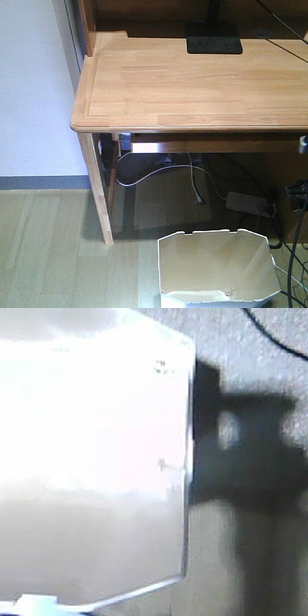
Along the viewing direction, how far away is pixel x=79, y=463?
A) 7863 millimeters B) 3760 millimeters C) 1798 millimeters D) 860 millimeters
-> D) 860 millimeters
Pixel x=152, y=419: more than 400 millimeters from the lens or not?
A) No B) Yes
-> B) Yes
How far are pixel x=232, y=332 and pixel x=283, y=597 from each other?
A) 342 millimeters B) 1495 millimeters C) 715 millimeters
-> A) 342 millimeters
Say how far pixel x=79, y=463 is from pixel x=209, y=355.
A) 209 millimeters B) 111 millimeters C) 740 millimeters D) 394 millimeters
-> A) 209 millimeters
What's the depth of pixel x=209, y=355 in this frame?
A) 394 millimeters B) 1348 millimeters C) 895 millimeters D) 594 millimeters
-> C) 895 millimeters
